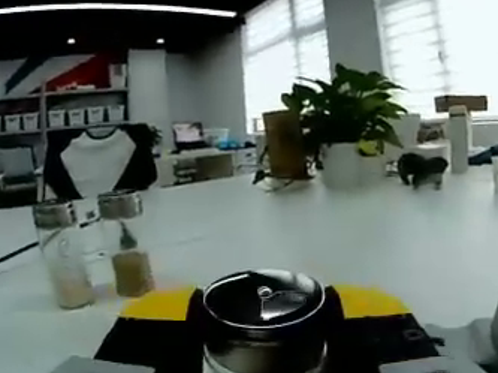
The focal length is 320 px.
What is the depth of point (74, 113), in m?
4.227
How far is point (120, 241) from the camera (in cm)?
31.7
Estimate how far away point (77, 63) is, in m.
4.495
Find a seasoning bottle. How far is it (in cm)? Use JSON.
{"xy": [118, 208], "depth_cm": 31.7}
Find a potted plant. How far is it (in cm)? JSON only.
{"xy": [349, 111], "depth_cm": 88.2}
